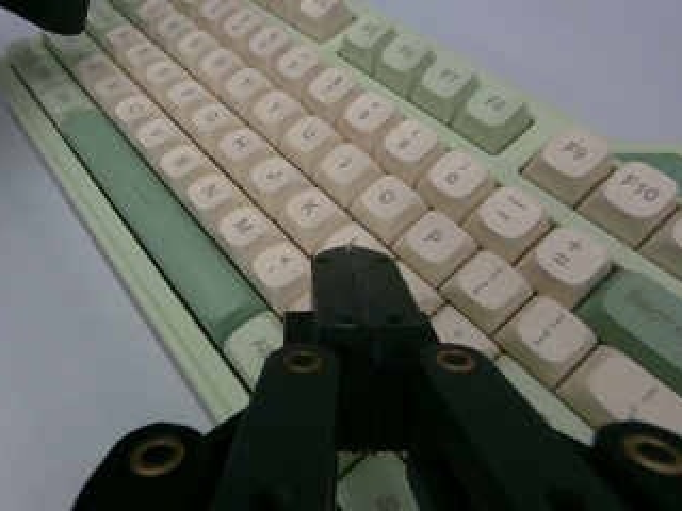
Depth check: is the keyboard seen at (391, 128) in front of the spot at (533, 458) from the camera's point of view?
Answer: Nope
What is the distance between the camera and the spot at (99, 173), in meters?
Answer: Roughly 0.161 m.
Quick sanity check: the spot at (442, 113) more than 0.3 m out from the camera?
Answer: Nope
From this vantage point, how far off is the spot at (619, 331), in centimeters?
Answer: 11.4 cm.
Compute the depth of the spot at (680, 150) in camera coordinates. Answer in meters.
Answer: 0.144 m, roughly.
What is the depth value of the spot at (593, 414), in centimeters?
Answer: The depth is 10.8 cm.
